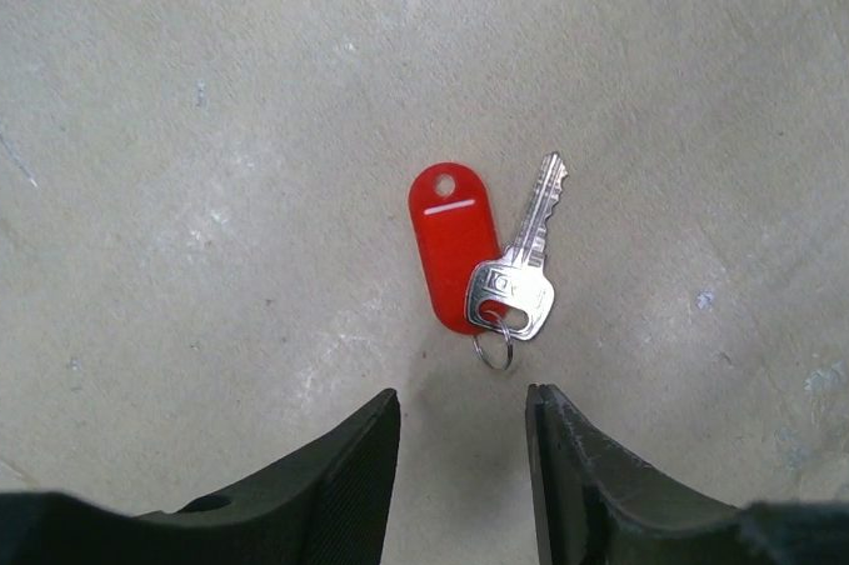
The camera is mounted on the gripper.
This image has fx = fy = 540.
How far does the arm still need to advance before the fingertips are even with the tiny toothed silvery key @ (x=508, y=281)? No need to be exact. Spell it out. Three centimetres
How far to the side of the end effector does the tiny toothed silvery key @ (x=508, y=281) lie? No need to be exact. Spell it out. One centimetre right
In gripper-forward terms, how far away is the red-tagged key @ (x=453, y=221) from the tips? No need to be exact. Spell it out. Four centimetres
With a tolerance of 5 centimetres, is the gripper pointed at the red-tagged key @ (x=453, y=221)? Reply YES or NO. YES
